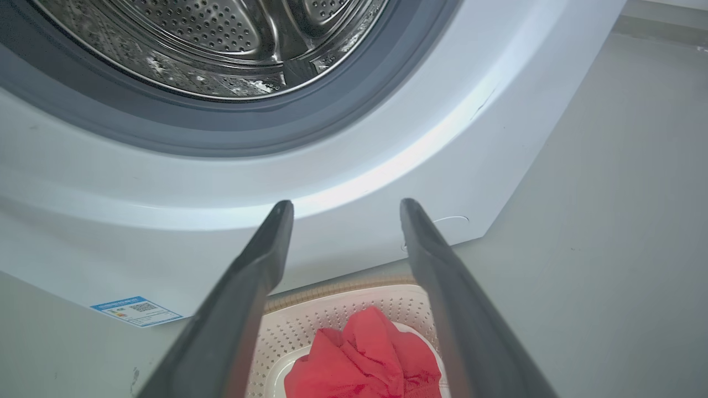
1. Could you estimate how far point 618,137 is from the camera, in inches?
24.5
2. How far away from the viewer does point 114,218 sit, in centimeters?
25.1
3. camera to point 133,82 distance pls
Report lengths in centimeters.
22.3
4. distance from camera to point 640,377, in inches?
14.0
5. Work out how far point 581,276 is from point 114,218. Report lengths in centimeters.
65.0
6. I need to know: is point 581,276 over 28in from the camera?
no
